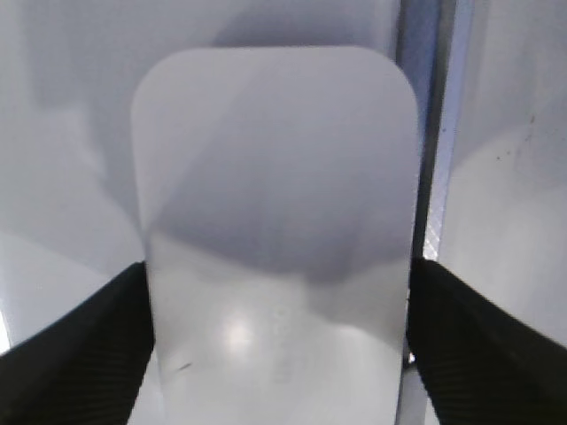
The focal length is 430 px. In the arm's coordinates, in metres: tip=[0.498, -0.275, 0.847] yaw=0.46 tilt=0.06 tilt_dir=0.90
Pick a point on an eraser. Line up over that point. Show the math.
Eraser: pixel (276, 196)
Going straight down, the gripper lands at: (281, 287)
Gap right in the picture ~ -0.002 m
Gap up in the picture ~ 0.031 m
Picture right, in the arm's axes = (cos(yaw), sin(yaw)) = (cos(0.46), sin(0.46)) = (0.896, 0.444)
Picture up, in the arm's axes = (-sin(yaw), cos(yaw)) = (-0.444, 0.896)
Move = gap right * picture right + gap up * picture up = -0.002 * (0.896, 0.444) + 0.031 * (-0.444, 0.896) = (-0.016, 0.027) m
New position = tip + move = (0.498, -0.275) + (-0.016, 0.027) = (0.482, -0.248) m
Length of the move = sqrt((-0.016)**2 + 0.027**2) = 0.031 m
Lined up already (within 0.02 m)? 0.031 >= 0.02, so no
